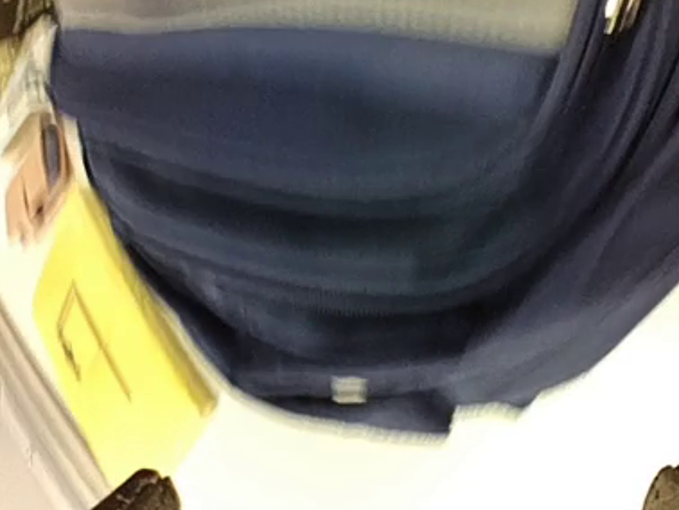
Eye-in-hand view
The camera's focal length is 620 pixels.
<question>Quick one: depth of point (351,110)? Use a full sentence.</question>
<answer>The camera sees point (351,110) at a depth of 16.3 cm.</answer>
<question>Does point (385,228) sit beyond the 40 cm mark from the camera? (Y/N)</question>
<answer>N.</answer>
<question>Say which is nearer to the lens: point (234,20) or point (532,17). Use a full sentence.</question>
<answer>Looking at point (234,20) and point (532,17), what sits nearer the lens is point (532,17).</answer>
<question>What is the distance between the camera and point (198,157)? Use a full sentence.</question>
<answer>From the lens, point (198,157) is about 19.3 cm away.</answer>
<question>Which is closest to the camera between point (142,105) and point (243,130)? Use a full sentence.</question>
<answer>Out of point (142,105) and point (243,130), closest to the camera is point (243,130).</answer>
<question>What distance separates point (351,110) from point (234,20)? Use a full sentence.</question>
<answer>As the crow flies, point (351,110) to point (234,20) is 5.8 cm.</answer>
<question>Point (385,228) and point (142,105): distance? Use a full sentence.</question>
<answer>The estimated distance from point (142,105) to point (385,228) is 10.4 cm.</answer>
